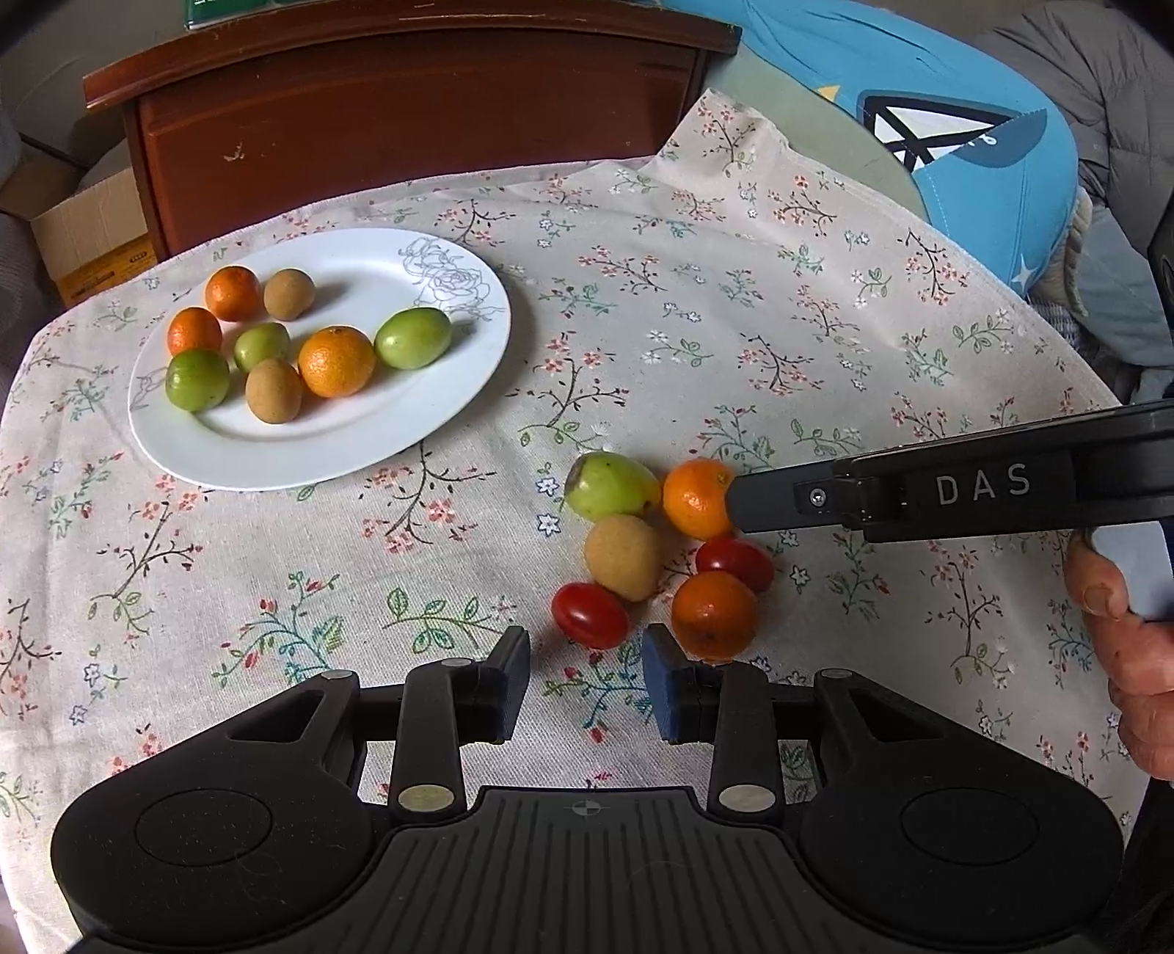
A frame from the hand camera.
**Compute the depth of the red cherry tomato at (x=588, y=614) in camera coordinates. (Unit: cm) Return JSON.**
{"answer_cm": 17.8}

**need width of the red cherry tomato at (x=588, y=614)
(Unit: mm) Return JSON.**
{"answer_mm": 28}

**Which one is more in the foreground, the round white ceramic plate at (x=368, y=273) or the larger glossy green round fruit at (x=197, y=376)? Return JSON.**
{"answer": "larger glossy green round fruit"}

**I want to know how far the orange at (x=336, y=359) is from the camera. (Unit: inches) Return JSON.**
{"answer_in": 8.3}

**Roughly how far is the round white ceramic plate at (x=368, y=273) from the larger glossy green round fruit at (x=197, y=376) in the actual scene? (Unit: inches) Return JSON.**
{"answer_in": 5.1}

